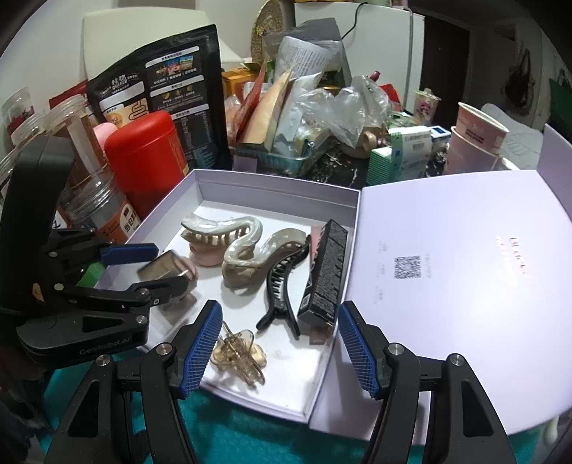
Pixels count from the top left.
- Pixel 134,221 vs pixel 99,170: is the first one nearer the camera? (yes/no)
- No
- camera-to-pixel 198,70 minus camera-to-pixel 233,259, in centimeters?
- 5.8 centimeters
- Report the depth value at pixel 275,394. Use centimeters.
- 14.8 centimeters
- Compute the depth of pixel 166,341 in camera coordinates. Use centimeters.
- 17.8 centimeters
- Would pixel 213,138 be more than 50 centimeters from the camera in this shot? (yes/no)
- No
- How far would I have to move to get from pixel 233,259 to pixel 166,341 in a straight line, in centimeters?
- 11.0 centimeters
